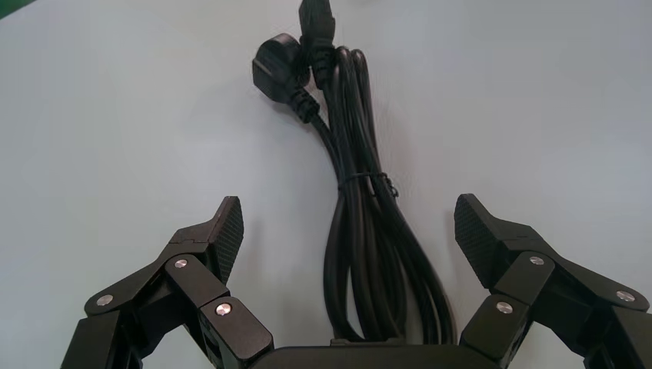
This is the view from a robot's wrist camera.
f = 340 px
- the surface at (503, 340) distance from lens: 7.5 centimeters.
- camera proximity the surface at (265, 207) vs the surface at (364, 35): The surface at (265, 207).
- sensor-to-surface at (545, 54) distance: 22.3 centimeters.
- further back: the surface at (440, 64) or the surface at (591, 338): The surface at (440, 64).
